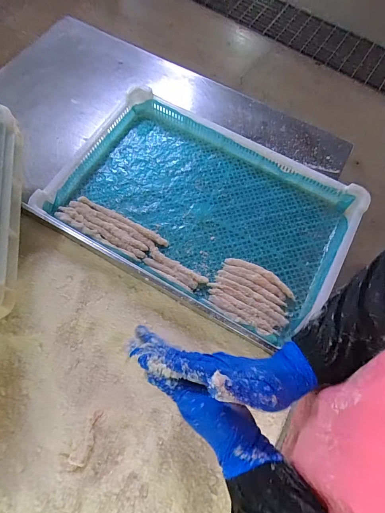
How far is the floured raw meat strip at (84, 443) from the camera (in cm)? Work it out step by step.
Edge pixels: (102, 411), (73, 467)
Physical size: about 9.8 cm
Size in pixels = sqrt((102 - 73)^2 + (467 - 411)^2) = 63 px
Focal length: about 300 px
Distance = focal length * physical size / size in pixels = 300 * 9.8 / 63 = 46.7 cm
